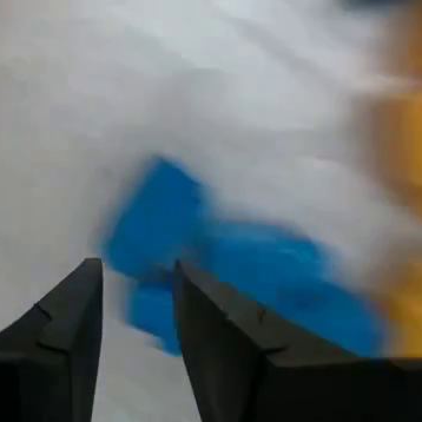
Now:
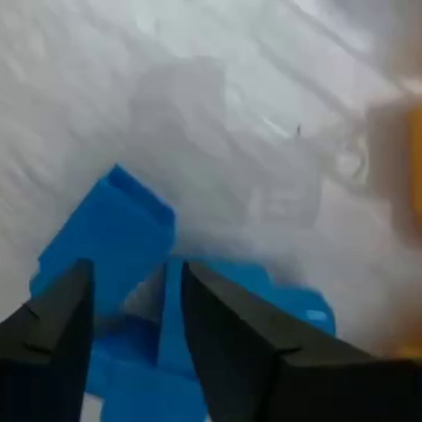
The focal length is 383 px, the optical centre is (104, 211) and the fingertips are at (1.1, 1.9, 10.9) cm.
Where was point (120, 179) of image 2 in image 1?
[167, 170]
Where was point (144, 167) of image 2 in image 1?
[181, 153]
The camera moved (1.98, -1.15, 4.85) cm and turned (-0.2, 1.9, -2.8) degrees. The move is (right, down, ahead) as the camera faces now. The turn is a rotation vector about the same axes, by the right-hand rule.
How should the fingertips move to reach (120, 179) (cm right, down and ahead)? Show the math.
Match in image 1: (167, 170)
Lens distortion: small
Without the rotation = (167, 170) rotated by (0.2, -1.9, 2.8) degrees = (156, 172)
Parallax in x = 156 - 120 = 36 px
Pixels from centre = 156 - 104 = 52 px
Depth = (focal length * move right - pixels from centre * move ahead) / parallax = (383 * 1.98 - 52 * 4.85) / 36 = (758.34 - 252.2) / 36 = 506.14 / 36 = 14.1 cm
Right of the camera = (x - centre x) * depth / focal length = (120 - 104) * 14.1 / 383 = 0.6 cm
Down from the camera = (y - centre y) * depth / focal length = (179 - 211) * 14.1 / 383 = -1.2 cm
From the fingertips = (right, down, depth) - fingertips = (0.6, -1.2, 14.1) - (1.1, 1.9, 10.9) = (-0.5, -3.1, 3.2) cm
If I closed now, would that point be between the fingertips? no
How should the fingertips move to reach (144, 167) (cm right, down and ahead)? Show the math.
Match in image 1: (181, 153)
Lens distortion: small
Without the rotation = (181, 153) rotated by (0.2, -1.9, 2.8) degrees = (171, 155)
Parallax in x = 171 - 144 = 27 px
Pixels from centre = 171 - 104 = 67 px
Depth = (focal length * move right - pixels from centre * move ahead) / parallax = (383 * 1.98 - 67 * 4.85) / 27 = (758.34 - 324.95) / 27 = 433.39 / 27 = 16.1 cm
Right of the camera = (x - centre x) * depth / focal length = (144 - 104) * 16.1 / 383 = 1.7 cm
Down from the camera = (y - centre y) * depth / focal length = (167 - 211) * 16.1 / 383 = -1.8 cm
From the fingertips = (right, down, depth) - fingertips = (1.7, -1.8, 16.1) - (1.1, 1.9, 10.9) = (0.6, -3.7, 5.2) cm
If I closed now, would that point be between the fingertips? no
